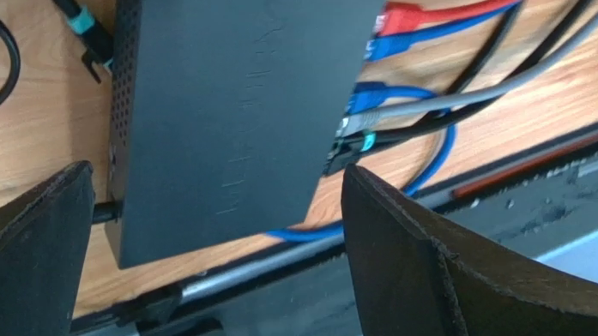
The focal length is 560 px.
(1) How far do the arm's fingertips sit from the switch at [242, 49] in meters? Use a full sentence.
Solution: Measured at the fingertips, my distance to the switch at [242, 49] is 0.067 metres.
(2) Is the arm lined up on the red plug at [399, 21], give or take 0.04 metres? Write 1 for yes and 0 for no.
Solution: 0
(3) What's the remaining forward stroke to the red plug at [399, 21] in meters? Use a full sentence.
Solution: The approach-axis offset between the TCP and the red plug at [399, 21] is 0.111 metres.
